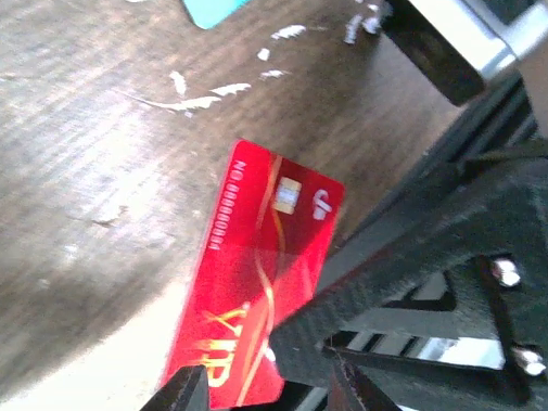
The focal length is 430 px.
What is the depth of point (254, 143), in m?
0.126
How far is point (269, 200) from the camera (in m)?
0.135
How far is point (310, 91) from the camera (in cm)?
13.6
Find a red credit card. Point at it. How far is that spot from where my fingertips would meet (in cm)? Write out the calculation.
Where the fingertips would meet: pixel (269, 389), depth ≈ 9.5 cm
Red credit card: pixel (276, 214), depth ≈ 13.9 cm
Forward = object depth - fingertip depth = 13.9 - 9.5 = 4.4 cm
Right of the fingertips ≈ 0.2 cm
Down from the fingertips ≈ -4.1 cm
Straight-line distance = √(forward² + right² + down²) = √(4.4² + 0.2² + (-4.1)²) = 6.0 cm
